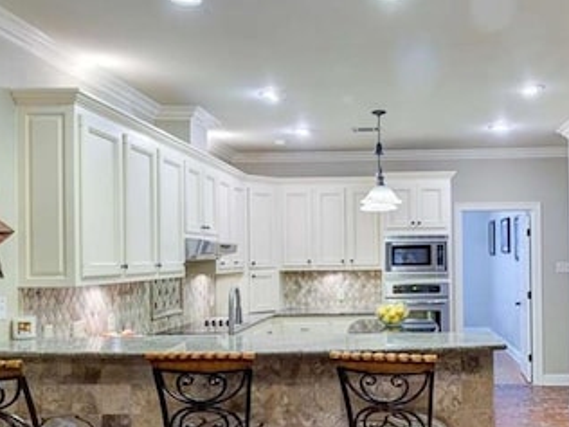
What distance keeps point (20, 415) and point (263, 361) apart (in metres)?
1.23

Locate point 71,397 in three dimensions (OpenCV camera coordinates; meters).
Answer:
(-1.04, 0.92, 3.35)

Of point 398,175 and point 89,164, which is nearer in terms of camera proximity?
point 89,164

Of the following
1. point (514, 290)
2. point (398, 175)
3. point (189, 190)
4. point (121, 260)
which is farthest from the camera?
point (514, 290)

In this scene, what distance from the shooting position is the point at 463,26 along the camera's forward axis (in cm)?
335

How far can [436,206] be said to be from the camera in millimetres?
6815

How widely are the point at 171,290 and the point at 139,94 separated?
1.60 meters

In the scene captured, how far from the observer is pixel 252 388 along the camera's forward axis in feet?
10.4

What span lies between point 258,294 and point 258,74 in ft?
10.1

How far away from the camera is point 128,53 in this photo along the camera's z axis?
4059 millimetres

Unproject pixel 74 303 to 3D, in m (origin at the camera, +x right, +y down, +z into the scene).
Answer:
(-1.23, 0.55, 4.06)

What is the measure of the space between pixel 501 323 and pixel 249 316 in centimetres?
465

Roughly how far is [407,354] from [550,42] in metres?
2.01

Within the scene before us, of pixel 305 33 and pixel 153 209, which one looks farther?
pixel 153 209

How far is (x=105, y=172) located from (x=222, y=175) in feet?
7.04

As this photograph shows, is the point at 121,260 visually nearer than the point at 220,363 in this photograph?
No

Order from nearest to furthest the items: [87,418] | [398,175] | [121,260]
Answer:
[87,418]
[121,260]
[398,175]

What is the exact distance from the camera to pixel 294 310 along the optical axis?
729 cm

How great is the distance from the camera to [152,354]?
9.28 ft

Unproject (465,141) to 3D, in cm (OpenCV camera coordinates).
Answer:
(195, -78, 676)

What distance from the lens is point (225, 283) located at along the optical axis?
21.1 ft

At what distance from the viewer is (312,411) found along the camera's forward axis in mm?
3122

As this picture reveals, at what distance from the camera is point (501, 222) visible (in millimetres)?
8848
